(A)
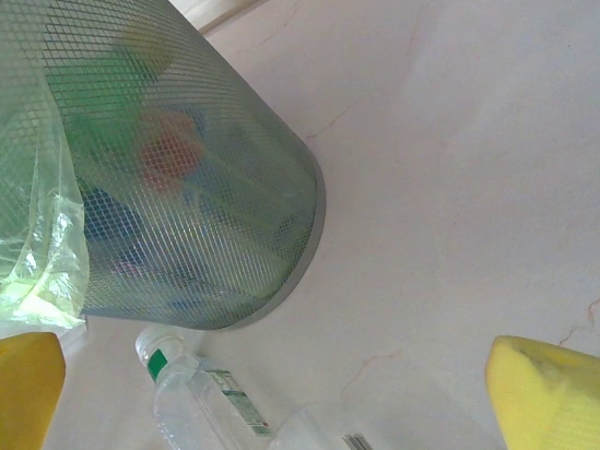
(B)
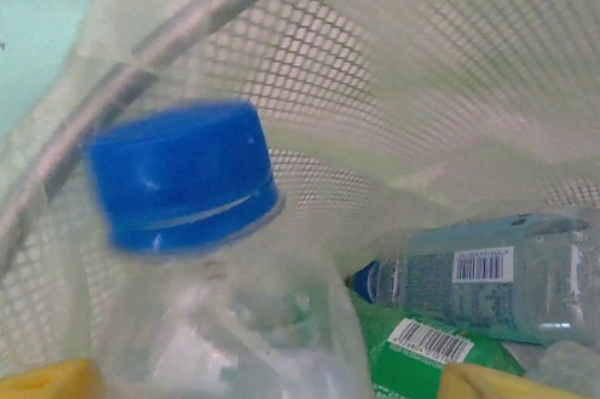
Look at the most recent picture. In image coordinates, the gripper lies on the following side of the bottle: left.
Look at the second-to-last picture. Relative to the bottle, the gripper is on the right.
